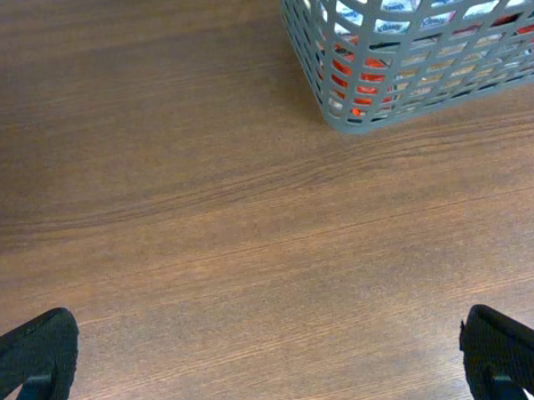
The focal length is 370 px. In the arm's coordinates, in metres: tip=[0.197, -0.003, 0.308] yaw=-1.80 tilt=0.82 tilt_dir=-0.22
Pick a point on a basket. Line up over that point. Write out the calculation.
Basket: at (406, 53)
Where the gripper would land: (280, 335)
Error right in the image ≈ 0.107 m
Error up in the image ≈ 0.229 m
Image right, in the arm's axes = (cos(yaw), sin(yaw)) = (cos(-1.80), sin(-1.80)) = (-0.227, -0.974)
Image up, in the arm's axes = (-sin(yaw), cos(yaw)) = (0.974, -0.227)
Move = error right × image right + error up × image up = 0.107 × (-0.227, -0.974) + 0.229 × (0.974, -0.227) = (0.199, -0.156) m
New position = tip + move = (0.197, -0.003) + (0.199, -0.156) = (0.396, -0.159) m
Distance to move = √(0.199² + (-0.156)²) = 0.253 m
Lined up already (within 0.02 m)? 0.253 ≥ 0.02, so no
